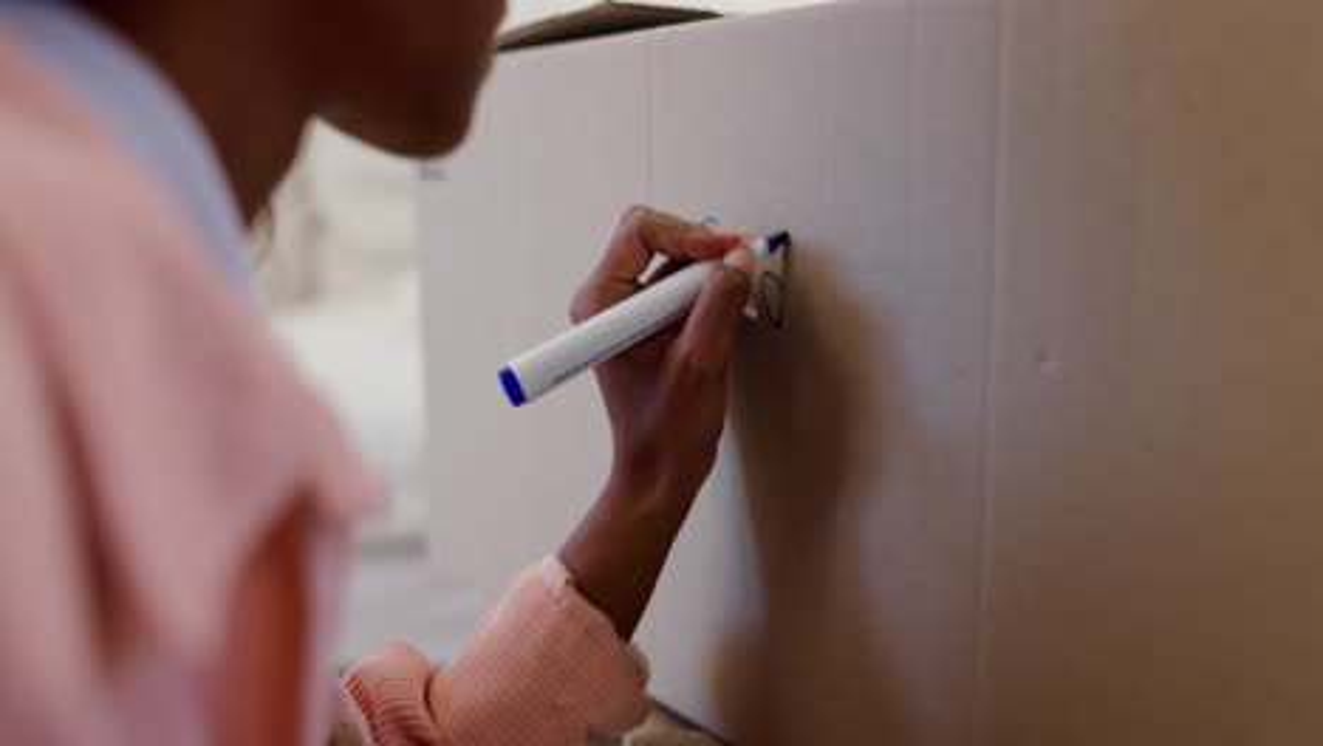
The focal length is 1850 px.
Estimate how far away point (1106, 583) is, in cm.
61.6
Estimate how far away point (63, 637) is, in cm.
41.1
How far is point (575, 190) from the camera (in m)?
0.817
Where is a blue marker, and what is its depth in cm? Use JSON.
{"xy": [623, 326], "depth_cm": 69.6}
